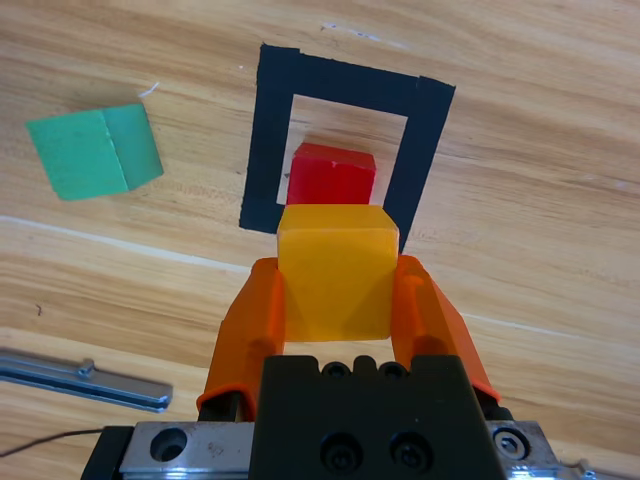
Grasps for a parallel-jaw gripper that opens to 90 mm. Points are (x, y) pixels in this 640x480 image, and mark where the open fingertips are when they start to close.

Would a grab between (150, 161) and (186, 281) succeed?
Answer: No

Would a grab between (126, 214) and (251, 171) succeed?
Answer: No

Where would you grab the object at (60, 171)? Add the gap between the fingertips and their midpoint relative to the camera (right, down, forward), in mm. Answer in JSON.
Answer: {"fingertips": [[91, 209], [111, 67]], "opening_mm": 83, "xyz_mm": [-122, -58, 216]}

